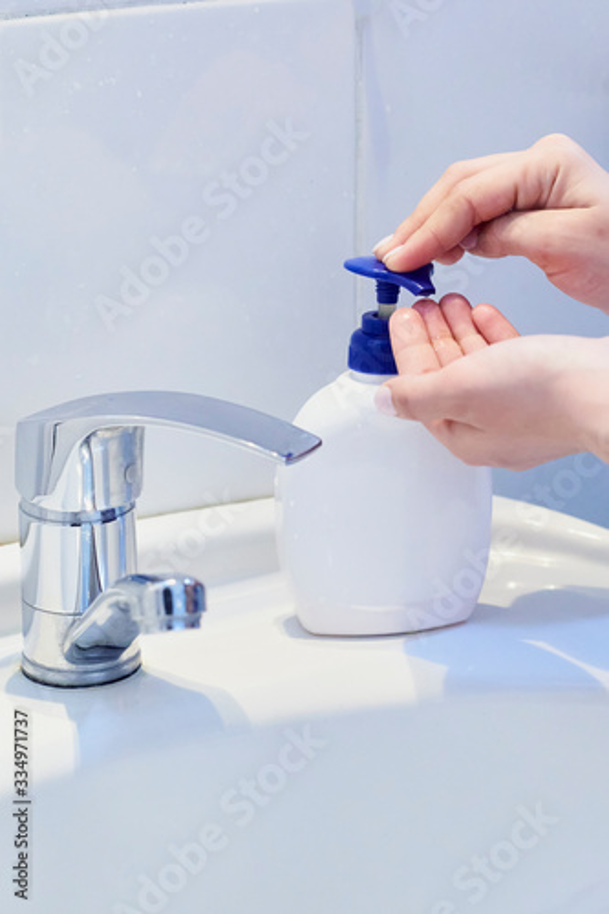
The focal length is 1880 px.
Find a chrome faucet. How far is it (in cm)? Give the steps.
Position in the image: (101, 527)
Opposite edges: (39, 680), (167, 395)
Span in the image = √((167 - 39)² + (680 - 395)²) = 312 px
Real span ≈ 12.8 cm
Distance from the camera = focal length · real span / span in the image = 1880 · 12.8 / 312 = 77.1 cm
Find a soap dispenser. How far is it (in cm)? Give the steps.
Position in the image: (379, 499)
Opposite edges: (364, 258), (386, 631)
Span in the image = √((386 - 364)² + (631 - 258)²) = 374 px
Real span ≈ 16.8 cm
Distance from the camera = focal length · real span / span in the image = 1880 · 16.8 / 374 = 84.4 cm
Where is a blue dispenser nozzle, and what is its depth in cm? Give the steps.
Position in the image: (379, 320)
Opposite edges: (364, 373), (394, 273)
Span in the image = √((394 - 364)² + (373 - 273)²) = 104 px
Real span ≈ 4.7 cm
Distance from the camera = focal length · real span / span in the image = 1880 · 4.7 / 104 = 85.0 cm
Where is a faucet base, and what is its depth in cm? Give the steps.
Position in the image: (81, 673)
Opposite edges: (24, 675), (138, 669)
Span in the image = √((138 - 24)² + (675 - 669)²) = 114 px
Real span ≈ 4.9 cm
Distance from the camera = focal length · real span / span in the image = 1880 · 4.9 / 114 = 80.8 cm
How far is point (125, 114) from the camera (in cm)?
85.8
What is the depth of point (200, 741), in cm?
79.5
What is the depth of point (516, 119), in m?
0.964
